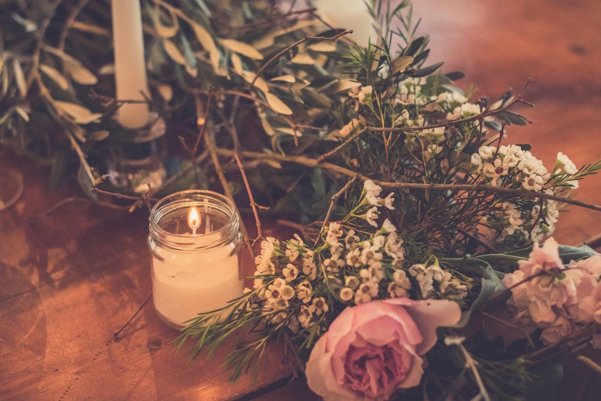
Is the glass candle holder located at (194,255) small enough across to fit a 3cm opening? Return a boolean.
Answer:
False
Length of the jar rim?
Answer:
About 6.1cm.
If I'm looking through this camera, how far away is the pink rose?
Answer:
About 50.6cm.
